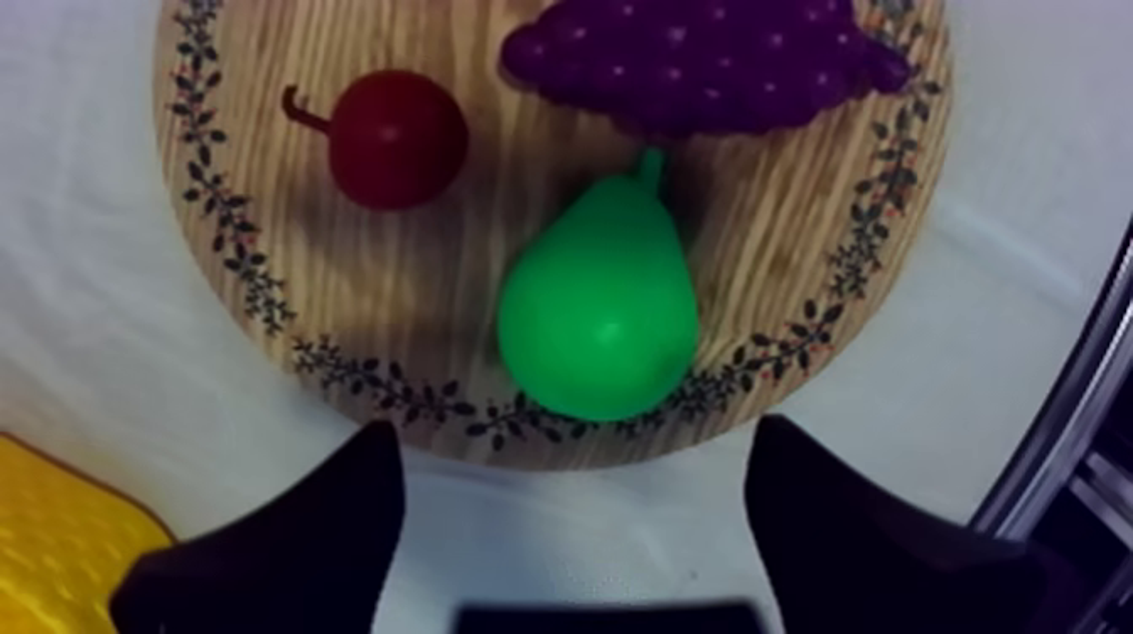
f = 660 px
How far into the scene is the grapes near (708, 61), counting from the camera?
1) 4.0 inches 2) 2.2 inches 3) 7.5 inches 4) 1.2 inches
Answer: 3) 7.5 inches
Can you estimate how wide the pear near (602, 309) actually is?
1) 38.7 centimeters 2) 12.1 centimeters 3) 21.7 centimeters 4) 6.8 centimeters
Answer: 4) 6.8 centimeters
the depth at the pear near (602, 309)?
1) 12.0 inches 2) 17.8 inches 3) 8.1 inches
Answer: 3) 8.1 inches
